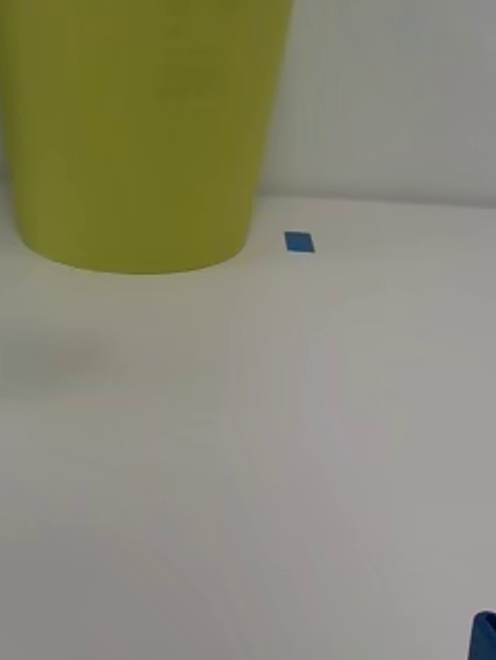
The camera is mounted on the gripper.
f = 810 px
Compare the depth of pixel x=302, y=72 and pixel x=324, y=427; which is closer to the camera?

pixel x=324, y=427

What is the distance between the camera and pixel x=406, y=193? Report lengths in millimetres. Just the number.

678

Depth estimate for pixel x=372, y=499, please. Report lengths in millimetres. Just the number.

320

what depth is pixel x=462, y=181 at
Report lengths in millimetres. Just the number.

678

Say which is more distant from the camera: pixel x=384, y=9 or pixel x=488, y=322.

pixel x=384, y=9

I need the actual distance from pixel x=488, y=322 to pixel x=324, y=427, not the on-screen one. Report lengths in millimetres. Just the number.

164

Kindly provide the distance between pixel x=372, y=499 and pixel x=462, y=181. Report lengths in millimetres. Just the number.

421

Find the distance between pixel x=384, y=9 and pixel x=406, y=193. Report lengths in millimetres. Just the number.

141

